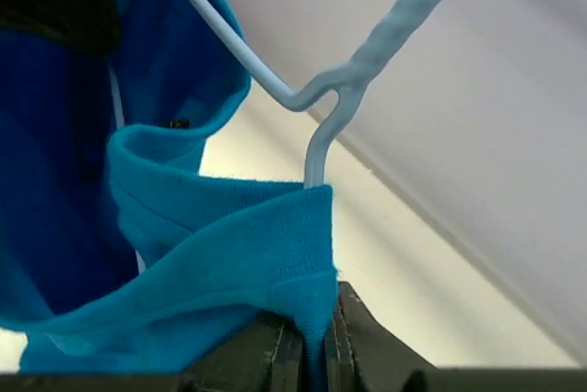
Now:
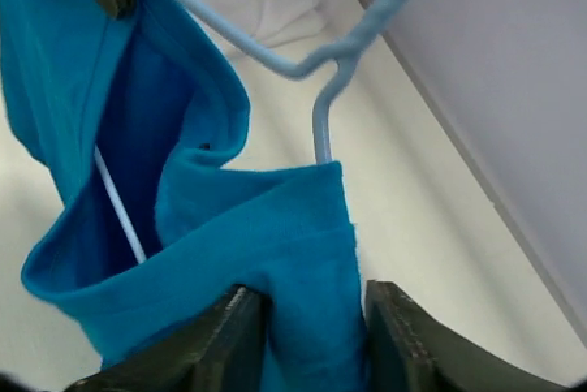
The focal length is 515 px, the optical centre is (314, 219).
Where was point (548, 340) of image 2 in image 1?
[453, 281]
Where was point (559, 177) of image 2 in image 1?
[421, 129]
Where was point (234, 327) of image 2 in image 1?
on the gripper
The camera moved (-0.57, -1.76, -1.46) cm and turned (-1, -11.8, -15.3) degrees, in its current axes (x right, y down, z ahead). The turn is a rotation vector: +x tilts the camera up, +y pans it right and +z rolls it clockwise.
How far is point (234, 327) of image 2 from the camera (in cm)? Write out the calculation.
Same point in image 1: it moves with the camera, so can't triangulate
Depth by eye ≈ 10.4 cm
